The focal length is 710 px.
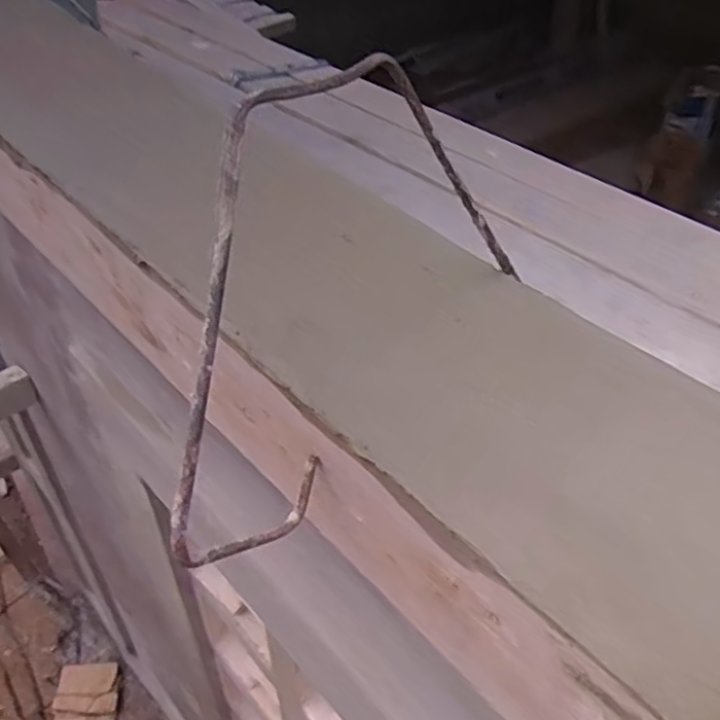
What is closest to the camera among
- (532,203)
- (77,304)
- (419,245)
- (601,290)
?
(419,245)

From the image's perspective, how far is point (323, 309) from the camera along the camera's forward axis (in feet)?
1.143

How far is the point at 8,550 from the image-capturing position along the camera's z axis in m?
1.952

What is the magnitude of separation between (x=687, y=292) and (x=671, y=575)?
0.724m

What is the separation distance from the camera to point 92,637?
6.418 feet

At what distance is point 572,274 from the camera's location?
0.871 meters

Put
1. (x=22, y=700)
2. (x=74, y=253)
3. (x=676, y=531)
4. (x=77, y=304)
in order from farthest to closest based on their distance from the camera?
(x=22, y=700) → (x=77, y=304) → (x=74, y=253) → (x=676, y=531)

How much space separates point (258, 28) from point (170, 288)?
4.381ft

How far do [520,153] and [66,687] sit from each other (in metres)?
1.678

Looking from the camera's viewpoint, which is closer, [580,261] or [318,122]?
[580,261]

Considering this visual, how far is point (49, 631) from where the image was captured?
1.927 meters

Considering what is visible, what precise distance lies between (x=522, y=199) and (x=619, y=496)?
806mm

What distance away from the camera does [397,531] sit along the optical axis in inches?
11.62

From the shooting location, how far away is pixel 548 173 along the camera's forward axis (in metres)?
1.108

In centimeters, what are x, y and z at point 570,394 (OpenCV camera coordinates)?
(9.5, 1.6, 32.1)

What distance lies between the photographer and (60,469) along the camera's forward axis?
1326mm

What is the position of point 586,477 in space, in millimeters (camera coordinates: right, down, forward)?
(92, 48, 290)

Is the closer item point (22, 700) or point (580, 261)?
point (580, 261)

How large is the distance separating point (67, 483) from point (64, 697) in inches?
31.06

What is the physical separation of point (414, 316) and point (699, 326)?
2.047 feet

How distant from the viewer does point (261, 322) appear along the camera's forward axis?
32.6 centimetres

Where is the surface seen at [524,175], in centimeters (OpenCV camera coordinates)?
(24.9, -28.1, 108.3)

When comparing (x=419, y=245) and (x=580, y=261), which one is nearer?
(x=419, y=245)
